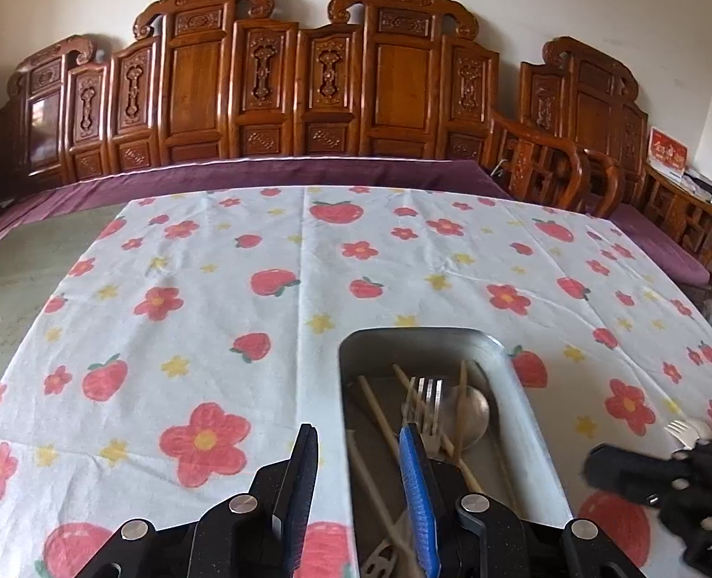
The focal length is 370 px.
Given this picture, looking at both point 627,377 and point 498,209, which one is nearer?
point 627,377

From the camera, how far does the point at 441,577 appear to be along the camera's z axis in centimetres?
5.8

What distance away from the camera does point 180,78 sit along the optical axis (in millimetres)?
1021

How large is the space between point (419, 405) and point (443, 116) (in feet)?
3.86

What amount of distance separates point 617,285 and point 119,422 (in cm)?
64.3

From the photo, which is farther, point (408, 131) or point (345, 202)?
point (408, 131)

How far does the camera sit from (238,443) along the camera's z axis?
230mm

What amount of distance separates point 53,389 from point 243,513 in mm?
312

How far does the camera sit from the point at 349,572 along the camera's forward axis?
0.537 ft

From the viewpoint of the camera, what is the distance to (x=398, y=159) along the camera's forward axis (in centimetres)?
116.8

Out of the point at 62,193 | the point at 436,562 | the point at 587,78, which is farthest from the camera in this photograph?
the point at 587,78

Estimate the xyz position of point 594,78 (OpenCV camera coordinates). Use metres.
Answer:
(0.953, -0.919, 1.081)

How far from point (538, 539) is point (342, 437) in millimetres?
134

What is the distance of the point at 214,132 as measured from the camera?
3.658 feet

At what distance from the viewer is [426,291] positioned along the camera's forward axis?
39.0 centimetres

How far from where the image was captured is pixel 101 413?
233 mm

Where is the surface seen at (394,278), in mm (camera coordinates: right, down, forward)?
(42, -12, 404)

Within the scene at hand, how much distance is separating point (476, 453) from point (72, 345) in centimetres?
38.9

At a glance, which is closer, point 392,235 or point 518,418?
point 518,418

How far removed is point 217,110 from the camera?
108.4 cm

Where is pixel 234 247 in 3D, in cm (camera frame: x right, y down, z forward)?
(-15.1, -5.5, 44.2)

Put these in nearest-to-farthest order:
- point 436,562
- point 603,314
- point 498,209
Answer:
1. point 436,562
2. point 603,314
3. point 498,209

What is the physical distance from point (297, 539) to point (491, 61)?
1445 millimetres
